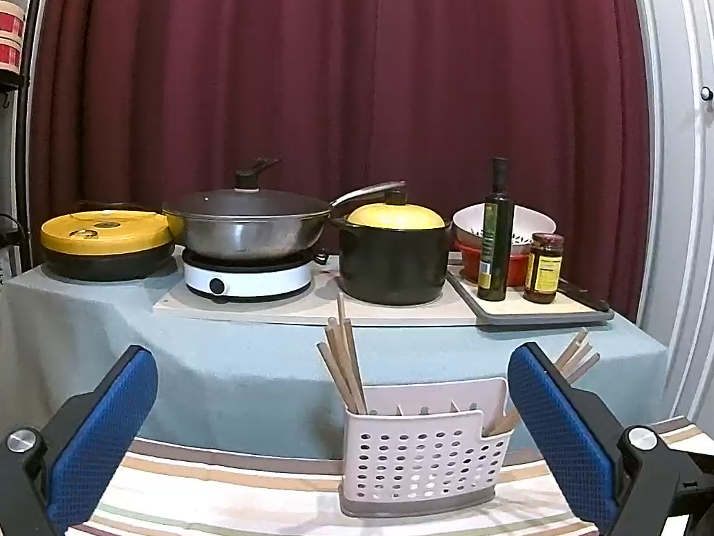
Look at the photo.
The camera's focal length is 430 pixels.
distant one of the pot at 393,243, the basket at 420,453: The pot.
spatial distance the basket at 420,453 to the pot at 393,243: 16.6 inches.
the pot at 393,243 breadth: 8.2 inches.
